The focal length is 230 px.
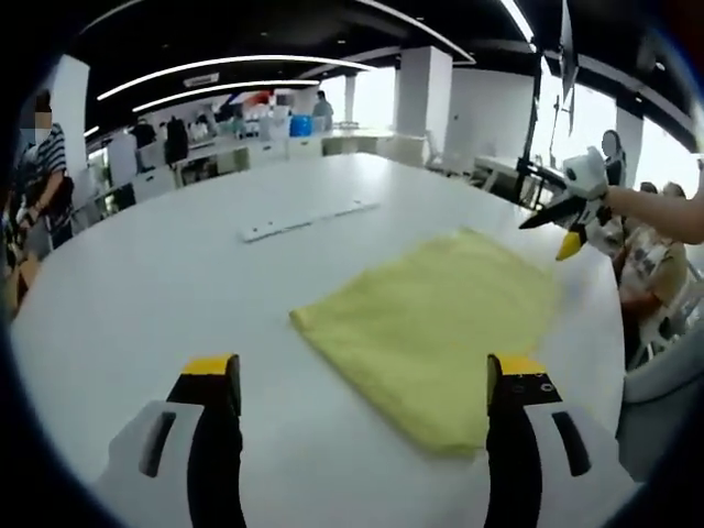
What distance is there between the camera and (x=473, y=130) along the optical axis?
357.5 centimetres

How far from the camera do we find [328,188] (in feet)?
1.902

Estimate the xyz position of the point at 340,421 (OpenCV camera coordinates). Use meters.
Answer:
(-0.016, 0.123, 0.146)

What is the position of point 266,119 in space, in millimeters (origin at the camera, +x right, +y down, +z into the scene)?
(-956, -1410, 1893)

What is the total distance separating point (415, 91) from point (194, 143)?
16.120 feet

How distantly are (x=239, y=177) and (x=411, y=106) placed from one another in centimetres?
389.1

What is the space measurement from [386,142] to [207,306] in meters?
3.055

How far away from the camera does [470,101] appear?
3.365m

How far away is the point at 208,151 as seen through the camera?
68.88 inches

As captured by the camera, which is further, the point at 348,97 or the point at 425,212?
the point at 348,97

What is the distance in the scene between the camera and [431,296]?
0.261 m

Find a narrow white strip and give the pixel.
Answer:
[308,220]

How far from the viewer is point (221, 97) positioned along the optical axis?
3.939 m

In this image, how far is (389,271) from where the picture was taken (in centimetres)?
29.7

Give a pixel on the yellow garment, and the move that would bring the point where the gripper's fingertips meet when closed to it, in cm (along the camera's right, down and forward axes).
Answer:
(440,330), offset (8.2, 2.1, 9.6)

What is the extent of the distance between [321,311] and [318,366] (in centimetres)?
6.4

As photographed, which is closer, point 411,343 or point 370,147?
point 411,343

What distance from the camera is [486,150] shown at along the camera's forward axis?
2236mm

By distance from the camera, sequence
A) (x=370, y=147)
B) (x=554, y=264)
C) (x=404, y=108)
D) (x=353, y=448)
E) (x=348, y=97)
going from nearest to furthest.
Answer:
(x=353, y=448), (x=554, y=264), (x=370, y=147), (x=404, y=108), (x=348, y=97)

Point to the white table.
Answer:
[132,297]
